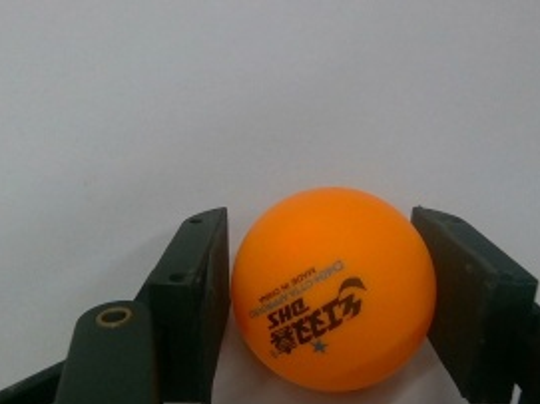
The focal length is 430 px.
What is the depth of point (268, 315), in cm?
7.4
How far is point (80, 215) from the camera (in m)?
0.12
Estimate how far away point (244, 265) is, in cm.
7.1
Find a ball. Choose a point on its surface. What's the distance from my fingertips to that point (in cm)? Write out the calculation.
Where the fingertips would meet: pixel (313, 246), depth ≈ 11.2 cm
Ball: pixel (331, 277), depth ≈ 7.0 cm
Ahead = object depth − fingertip depth = 7.0 − 11.2 = -4.2 cm
Right of the fingertips ≈ -0.1 cm
Down from the fingertips ≈ 0.4 cm
Total distance = √(ahead² + right² + down²) = √((-4.2)² + (-0.1)² + 0.4²) = 4.2 cm
